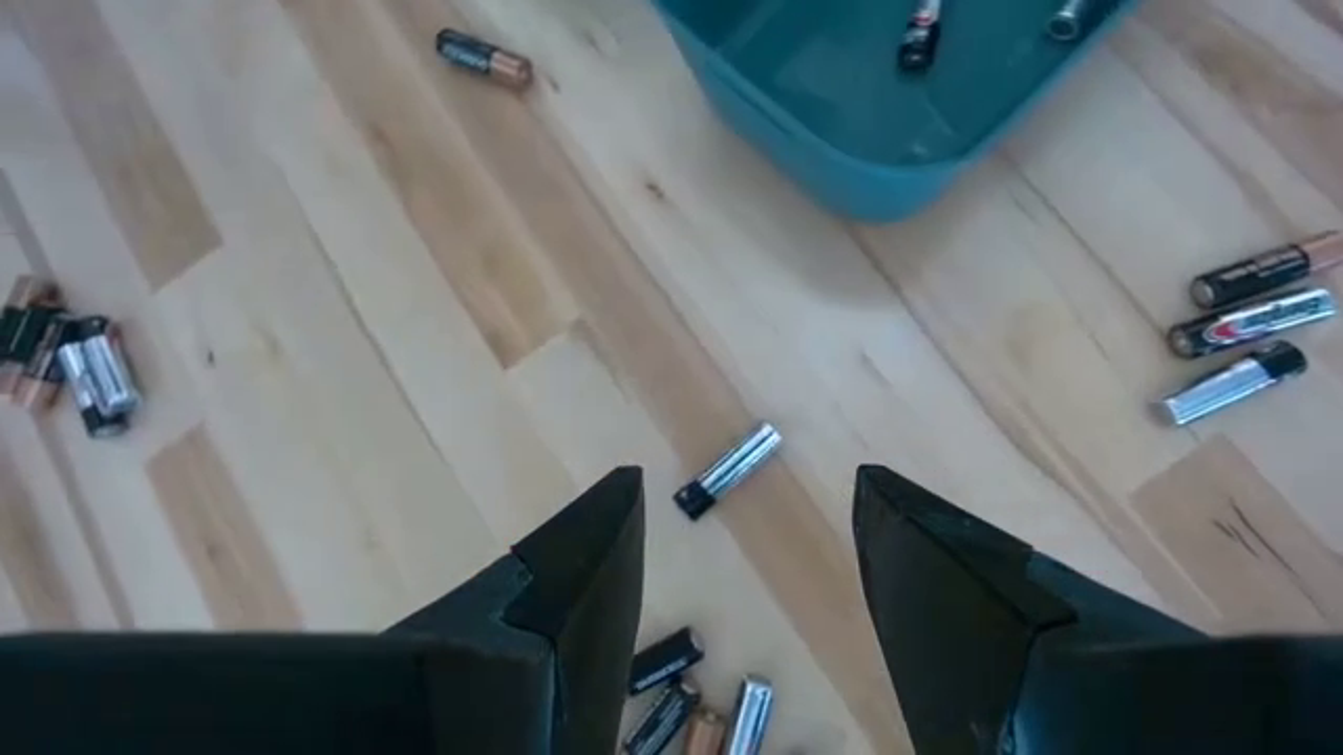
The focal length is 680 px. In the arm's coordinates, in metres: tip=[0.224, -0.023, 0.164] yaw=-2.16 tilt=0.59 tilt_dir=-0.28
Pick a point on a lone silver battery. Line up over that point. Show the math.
Lone silver battery: at (727, 470)
Where the gripper would land: (789, 513)
Gap right in the picture ≈ -0.024 m
Gap up in the picture ≈ 0.016 m
Picture right, in the arm's axes = (cos(yaw), sin(yaw)) = (cos(-2.16), sin(-2.16)) = (-0.556, -0.831)
Picture up, in the arm's axes = (-sin(yaw), cos(yaw)) = (0.831, -0.556)
Move = gap right × picture right + gap up × picture up = -0.024 × (-0.556, -0.831) + 0.016 × (0.831, -0.556) = (0.027, 0.011) m
Target = tip + move = (0.224, -0.023) + (0.027, 0.011) = (0.251, -0.012) m
Distance to move = √(0.027² + 0.011²) = 0.029 m
Lined up before moving (within 0.02 m)? 0.029 ≥ 0.02, so no
